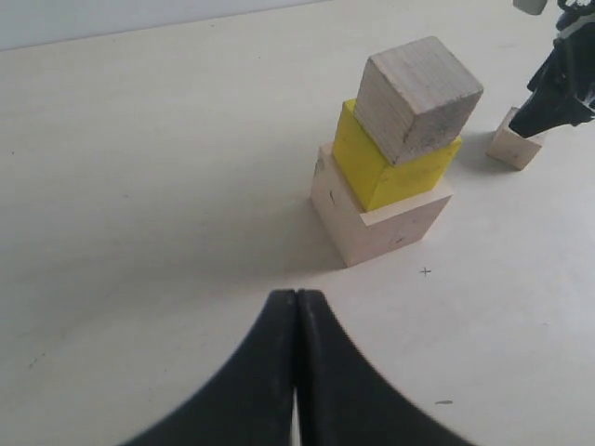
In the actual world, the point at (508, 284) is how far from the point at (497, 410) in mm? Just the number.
107
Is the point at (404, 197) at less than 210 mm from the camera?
No.
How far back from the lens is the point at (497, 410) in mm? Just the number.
348
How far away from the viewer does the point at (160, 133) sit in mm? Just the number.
465
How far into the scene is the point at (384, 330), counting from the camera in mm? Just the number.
374
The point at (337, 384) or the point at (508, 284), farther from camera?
point at (508, 284)
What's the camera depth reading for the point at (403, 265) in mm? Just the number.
406
